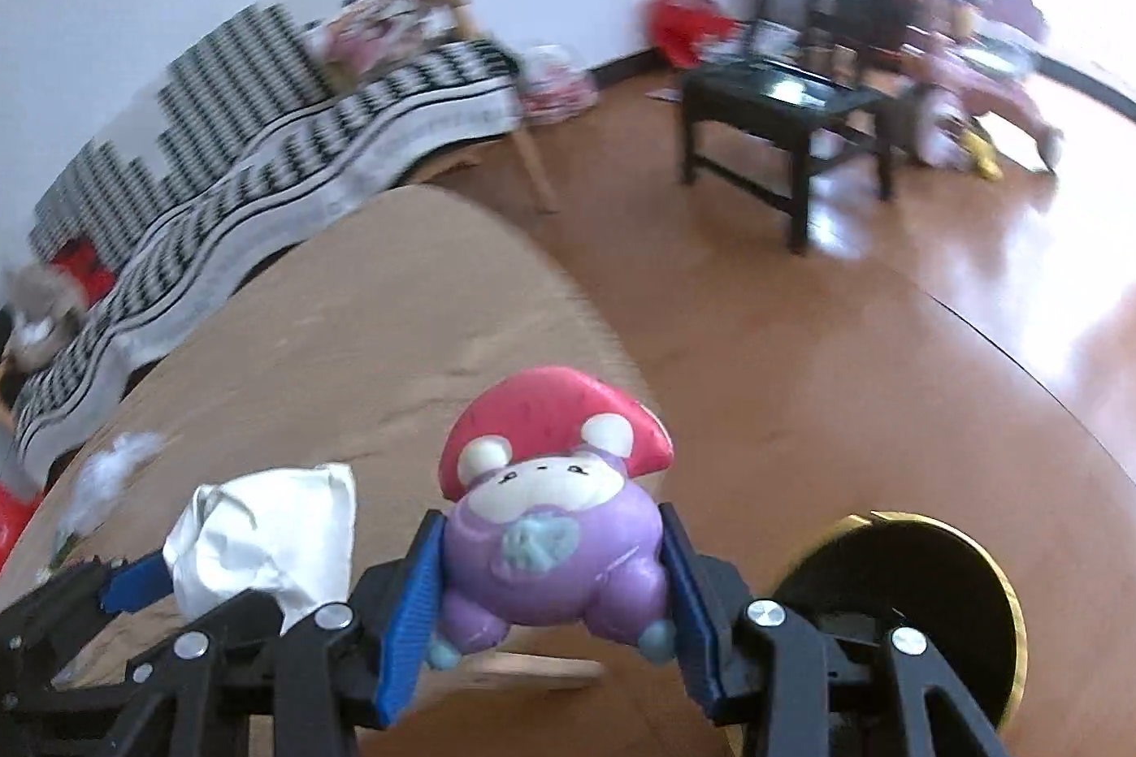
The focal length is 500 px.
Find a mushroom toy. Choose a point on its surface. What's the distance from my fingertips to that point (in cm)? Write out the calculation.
Where the fingertips would meet: pixel (553, 534), depth ≈ 12.9 cm
Mushroom toy: pixel (554, 531), depth ≈ 9.5 cm
Ahead = object depth - fingertip depth = 9.5 - 12.9 = -3.4 cm
Right of the fingertips ≈ 0.0 cm
Down from the fingertips ≈ -1.0 cm
Distance = sqrt(ahead^2 + right^2 + down^2) = sqrt((-3.4)^2 + 0.0^2 + (-1.0)^2) = 3.5 cm
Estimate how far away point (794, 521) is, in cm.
57.7
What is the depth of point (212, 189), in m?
1.113
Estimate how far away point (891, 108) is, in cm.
69.6
